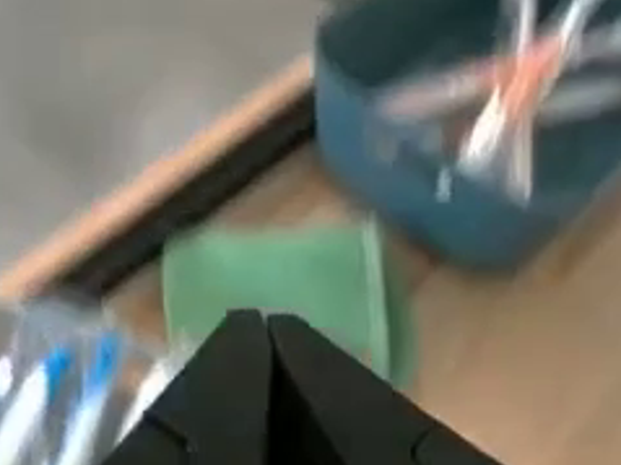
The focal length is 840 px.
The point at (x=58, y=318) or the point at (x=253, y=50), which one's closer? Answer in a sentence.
The point at (x=58, y=318) is closest.

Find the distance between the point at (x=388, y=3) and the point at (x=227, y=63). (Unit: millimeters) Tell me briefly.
About 1303 millimeters, straight-line.

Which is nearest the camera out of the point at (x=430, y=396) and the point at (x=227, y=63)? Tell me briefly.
the point at (x=430, y=396)

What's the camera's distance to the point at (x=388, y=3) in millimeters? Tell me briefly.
About 428 millimeters.

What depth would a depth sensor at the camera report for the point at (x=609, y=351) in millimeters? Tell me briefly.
Roughly 401 millimeters.

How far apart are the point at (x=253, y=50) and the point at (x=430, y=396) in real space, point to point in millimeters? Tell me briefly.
About 1435 millimeters, straight-line.

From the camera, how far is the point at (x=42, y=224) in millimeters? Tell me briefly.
Roughly 1403 millimeters.

